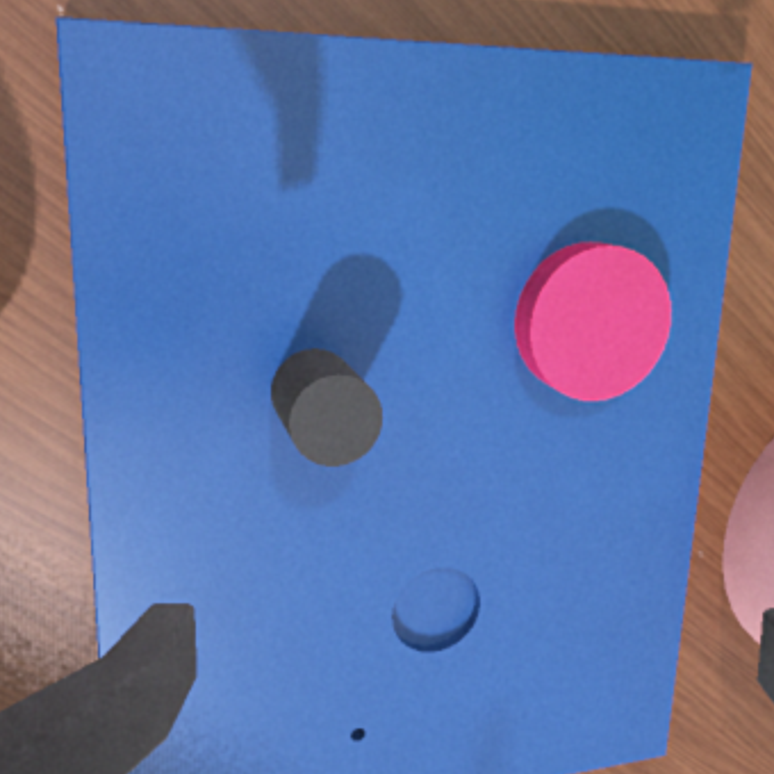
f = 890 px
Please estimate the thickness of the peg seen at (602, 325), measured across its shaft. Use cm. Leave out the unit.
3.8
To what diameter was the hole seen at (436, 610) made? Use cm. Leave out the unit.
2.5
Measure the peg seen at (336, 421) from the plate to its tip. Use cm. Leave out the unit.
2.5
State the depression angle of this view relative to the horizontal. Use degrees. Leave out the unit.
67
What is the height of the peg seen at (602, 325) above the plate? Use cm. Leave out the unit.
0.9
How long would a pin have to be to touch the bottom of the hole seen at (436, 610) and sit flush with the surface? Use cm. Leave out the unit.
0.4
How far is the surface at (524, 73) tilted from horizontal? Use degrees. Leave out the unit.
0
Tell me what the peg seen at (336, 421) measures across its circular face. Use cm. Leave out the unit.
2.0
